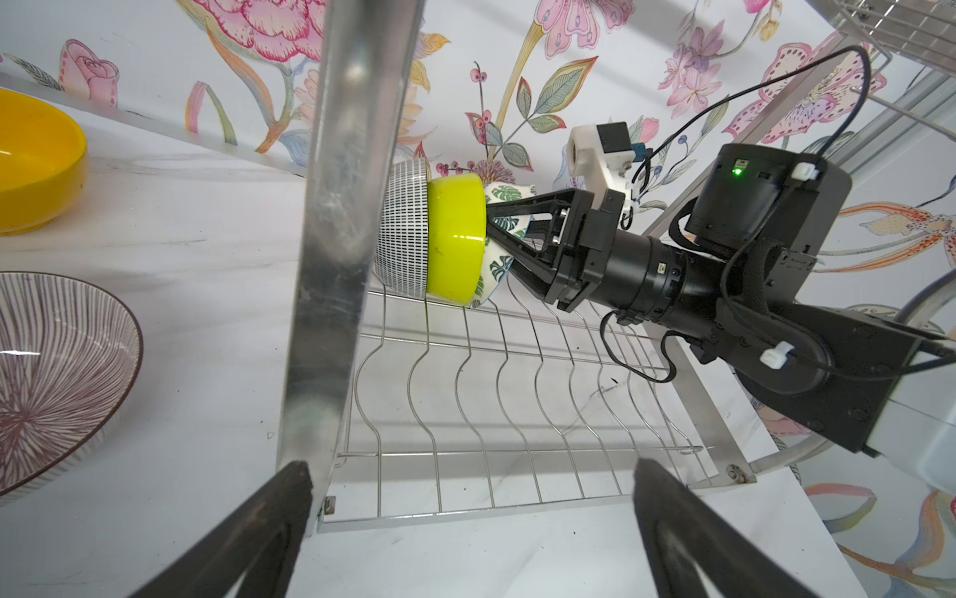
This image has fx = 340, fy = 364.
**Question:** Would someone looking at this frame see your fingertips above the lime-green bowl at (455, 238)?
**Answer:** no

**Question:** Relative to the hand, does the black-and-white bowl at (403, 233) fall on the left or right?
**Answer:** left

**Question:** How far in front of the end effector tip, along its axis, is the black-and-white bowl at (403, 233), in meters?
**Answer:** roughly 0.175 meters

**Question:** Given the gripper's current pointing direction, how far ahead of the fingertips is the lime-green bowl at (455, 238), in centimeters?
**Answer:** roughly 18.9 centimeters

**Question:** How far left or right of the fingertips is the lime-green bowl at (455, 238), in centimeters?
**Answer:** left: 1.1 centimeters

